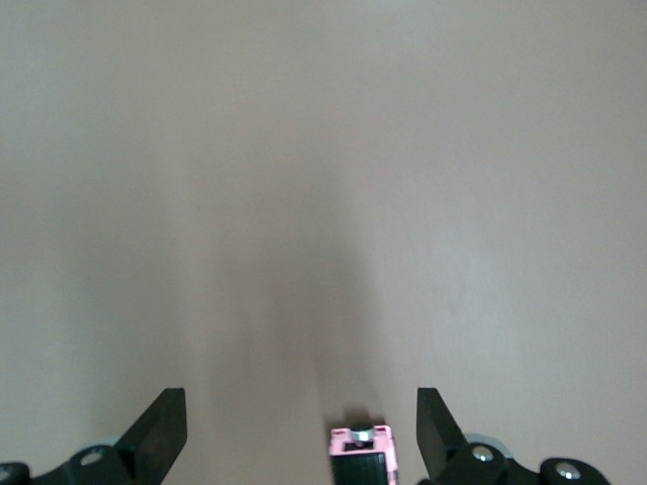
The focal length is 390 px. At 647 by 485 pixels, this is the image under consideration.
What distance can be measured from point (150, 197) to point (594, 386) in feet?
1.383

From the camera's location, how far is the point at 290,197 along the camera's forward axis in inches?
14.12

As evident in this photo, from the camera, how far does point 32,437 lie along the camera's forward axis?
1.235 ft

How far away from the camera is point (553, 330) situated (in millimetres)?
314

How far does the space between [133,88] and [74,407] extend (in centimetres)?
32.0

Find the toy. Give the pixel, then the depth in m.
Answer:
(362, 458), 0.304 m

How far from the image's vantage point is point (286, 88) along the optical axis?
369 millimetres

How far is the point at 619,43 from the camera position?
325 mm

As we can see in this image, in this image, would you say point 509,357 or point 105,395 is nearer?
point 509,357

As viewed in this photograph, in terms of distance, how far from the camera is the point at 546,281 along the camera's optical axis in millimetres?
318

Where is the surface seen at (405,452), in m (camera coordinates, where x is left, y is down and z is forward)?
(-0.066, 0.171, 0.324)

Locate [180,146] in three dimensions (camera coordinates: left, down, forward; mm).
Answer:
(143, -98, 381)

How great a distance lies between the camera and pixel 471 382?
321mm

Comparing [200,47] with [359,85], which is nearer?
[359,85]

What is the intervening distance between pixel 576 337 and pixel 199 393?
32.5 centimetres

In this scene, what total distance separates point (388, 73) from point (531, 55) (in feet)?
0.402

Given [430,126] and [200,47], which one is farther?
[200,47]

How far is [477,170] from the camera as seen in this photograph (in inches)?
13.19
